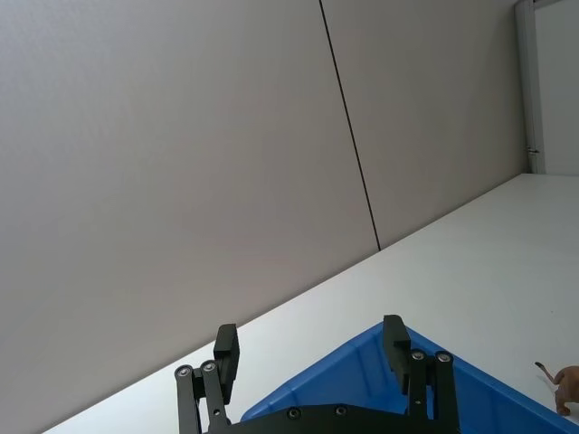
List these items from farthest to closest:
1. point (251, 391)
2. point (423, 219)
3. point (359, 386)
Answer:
point (423, 219), point (251, 391), point (359, 386)

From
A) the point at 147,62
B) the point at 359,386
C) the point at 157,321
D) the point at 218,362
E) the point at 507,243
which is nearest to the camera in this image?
the point at 218,362

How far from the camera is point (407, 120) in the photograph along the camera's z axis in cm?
64.1

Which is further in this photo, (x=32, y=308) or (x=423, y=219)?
(x=423, y=219)

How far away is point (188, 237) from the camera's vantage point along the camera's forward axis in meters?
0.50

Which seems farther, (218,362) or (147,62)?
(147,62)

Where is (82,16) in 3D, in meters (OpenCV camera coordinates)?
(-0.242, -0.227, 0.411)

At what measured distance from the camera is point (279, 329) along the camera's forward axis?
0.51 m

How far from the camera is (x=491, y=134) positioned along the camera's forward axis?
2.435ft

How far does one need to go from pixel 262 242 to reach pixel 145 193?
185 millimetres

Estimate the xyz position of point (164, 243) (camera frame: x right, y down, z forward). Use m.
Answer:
(-0.174, 0.044, 0.488)

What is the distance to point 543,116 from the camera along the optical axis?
0.72 m

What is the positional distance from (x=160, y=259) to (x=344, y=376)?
0.29m

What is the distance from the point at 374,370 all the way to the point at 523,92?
2.318 feet

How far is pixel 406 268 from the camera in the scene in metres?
0.57

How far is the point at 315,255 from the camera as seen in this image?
60.0cm

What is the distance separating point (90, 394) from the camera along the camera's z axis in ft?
1.53

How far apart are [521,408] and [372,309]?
25.9 centimetres

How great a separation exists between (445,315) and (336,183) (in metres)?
0.26

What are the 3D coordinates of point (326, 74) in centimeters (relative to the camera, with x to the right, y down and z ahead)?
(5.5, -21.5, 55.8)

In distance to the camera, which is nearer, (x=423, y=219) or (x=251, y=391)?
(x=251, y=391)

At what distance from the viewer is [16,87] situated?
39.5cm

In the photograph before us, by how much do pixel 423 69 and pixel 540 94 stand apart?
273mm
